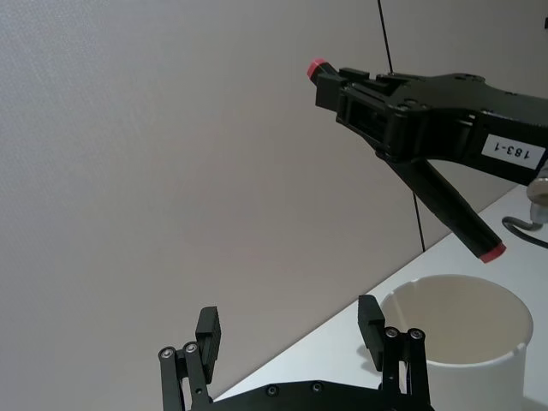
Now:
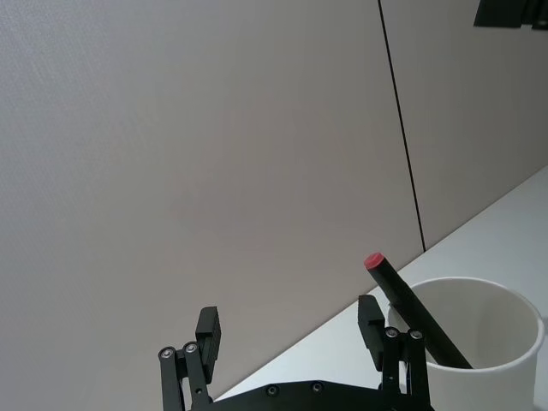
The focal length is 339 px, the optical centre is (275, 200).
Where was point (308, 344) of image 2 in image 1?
[307, 344]
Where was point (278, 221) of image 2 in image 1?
[277, 221]
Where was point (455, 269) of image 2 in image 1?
[454, 269]
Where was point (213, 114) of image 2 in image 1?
[212, 113]
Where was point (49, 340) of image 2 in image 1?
[47, 340]
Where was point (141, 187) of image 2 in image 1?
[140, 186]
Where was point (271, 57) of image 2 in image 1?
[270, 57]
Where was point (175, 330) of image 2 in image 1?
[173, 331]
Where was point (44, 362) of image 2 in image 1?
[41, 362]
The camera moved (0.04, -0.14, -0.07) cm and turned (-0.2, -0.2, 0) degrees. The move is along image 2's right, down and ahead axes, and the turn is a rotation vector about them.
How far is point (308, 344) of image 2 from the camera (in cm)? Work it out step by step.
Match in image 1: (307, 344)
Lens distortion: small
Corrected for the turn = (307, 344) rotated by (0.2, 0.2, 0) degrees = (308, 343)
Disparity in y = 343 - 344 = -1 px, too small to triangulate
Estimated depth ~ 39.6 cm
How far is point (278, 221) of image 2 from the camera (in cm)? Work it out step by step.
Match in image 1: (277, 221)
Lens distortion: small
Corrected for the turn = (277, 221) rotated by (0.2, 0.2, 0) degrees = (278, 220)
Disparity in y = 220 - 221 = -1 px, too small to triangulate
Estimated depth ~ 36.6 cm
